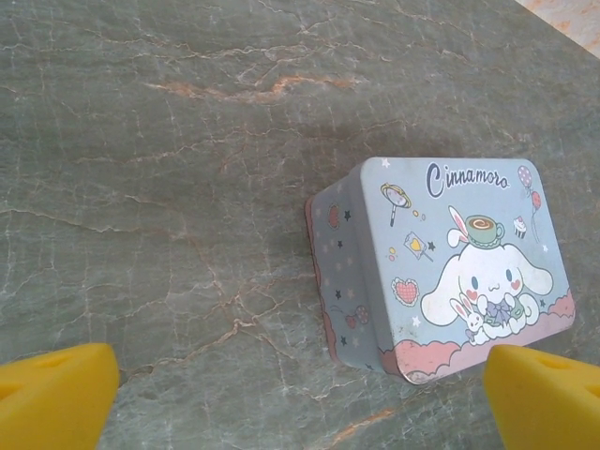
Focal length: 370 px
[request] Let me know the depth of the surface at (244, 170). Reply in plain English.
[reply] I'd say 26.0 cm.
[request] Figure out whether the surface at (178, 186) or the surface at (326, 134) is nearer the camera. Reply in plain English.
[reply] I'd say the surface at (178, 186).
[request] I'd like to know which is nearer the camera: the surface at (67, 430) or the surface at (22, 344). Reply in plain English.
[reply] the surface at (67, 430)
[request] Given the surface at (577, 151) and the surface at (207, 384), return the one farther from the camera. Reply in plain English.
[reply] Farther: the surface at (577, 151)
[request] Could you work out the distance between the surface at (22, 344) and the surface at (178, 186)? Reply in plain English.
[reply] Roughly 11.8 cm.
